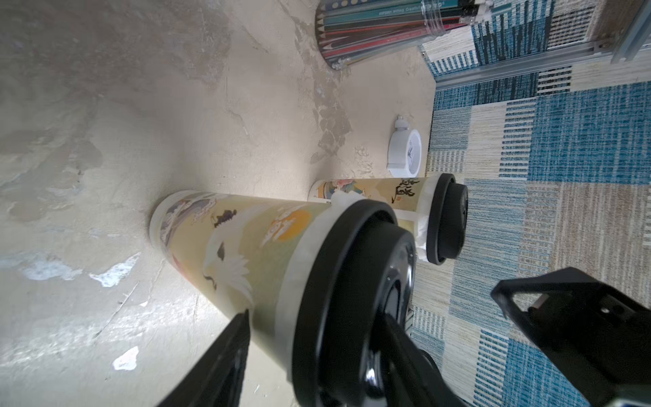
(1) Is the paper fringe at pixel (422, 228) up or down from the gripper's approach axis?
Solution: down
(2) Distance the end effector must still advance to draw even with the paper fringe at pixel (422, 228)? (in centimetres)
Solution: 12 cm
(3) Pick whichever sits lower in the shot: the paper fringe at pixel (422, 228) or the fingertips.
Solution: the fingertips
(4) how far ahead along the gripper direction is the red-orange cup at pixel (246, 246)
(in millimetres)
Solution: 20 mm
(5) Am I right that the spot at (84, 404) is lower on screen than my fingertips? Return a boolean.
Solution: true
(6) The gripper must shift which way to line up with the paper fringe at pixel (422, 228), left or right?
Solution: right
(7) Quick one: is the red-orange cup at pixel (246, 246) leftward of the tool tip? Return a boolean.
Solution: true
